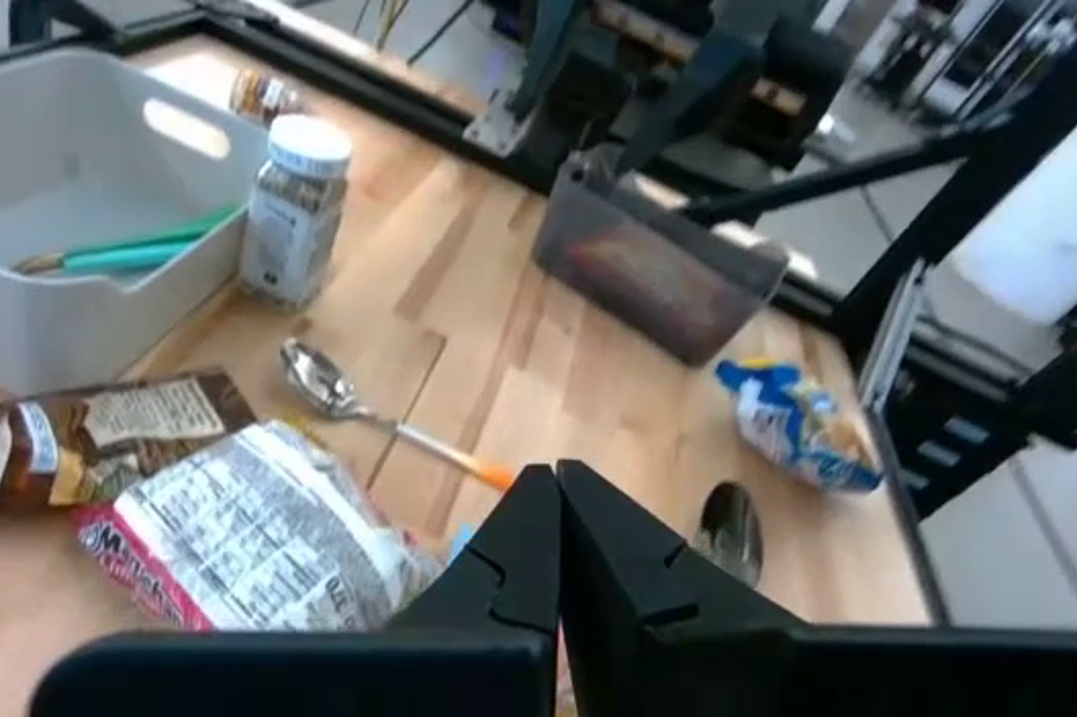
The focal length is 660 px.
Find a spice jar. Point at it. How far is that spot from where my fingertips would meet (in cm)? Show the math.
Where the fingertips would meet: pixel (551, 489), depth ≈ 11.0 cm
Spice jar: pixel (295, 203), depth ≈ 36.5 cm
Ahead = object depth - fingertip depth = 36.5 - 11.0 = 25.5 cm
Right of the fingertips ≈ -11.8 cm
Down from the fingertips ≈ -11.3 cm
Straight-line distance = √(ahead² + right² + down²) = √(25.5² + (-11.8)² + (-11.3)²) = 30.3 cm
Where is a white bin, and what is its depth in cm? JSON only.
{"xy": [37, 156], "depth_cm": 39.0}
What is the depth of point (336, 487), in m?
0.262
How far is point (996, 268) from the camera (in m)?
3.671
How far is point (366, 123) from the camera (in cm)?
64.3
